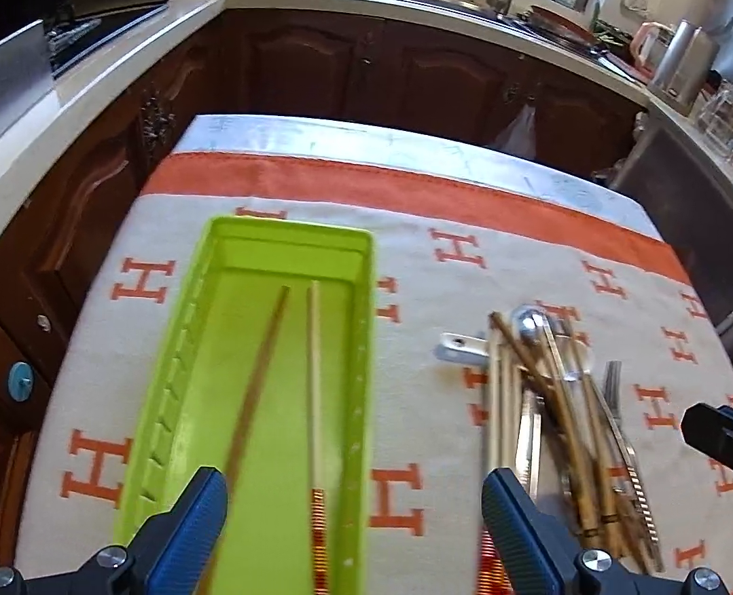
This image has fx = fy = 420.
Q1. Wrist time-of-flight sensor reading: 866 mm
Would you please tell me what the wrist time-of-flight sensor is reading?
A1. It reads 866 mm.

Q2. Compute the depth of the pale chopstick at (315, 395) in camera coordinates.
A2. 25.1 cm

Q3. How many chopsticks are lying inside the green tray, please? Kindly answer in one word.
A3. Two

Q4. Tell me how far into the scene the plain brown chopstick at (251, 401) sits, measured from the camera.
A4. 24.3 cm

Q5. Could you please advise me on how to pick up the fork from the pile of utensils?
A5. Please grip it gently by its handle and lift slowly so the neighbouring utensils aren't dragged along.

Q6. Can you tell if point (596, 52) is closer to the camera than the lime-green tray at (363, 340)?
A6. No

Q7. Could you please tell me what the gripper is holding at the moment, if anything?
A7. The gripper doesn't appear to be holding anything.

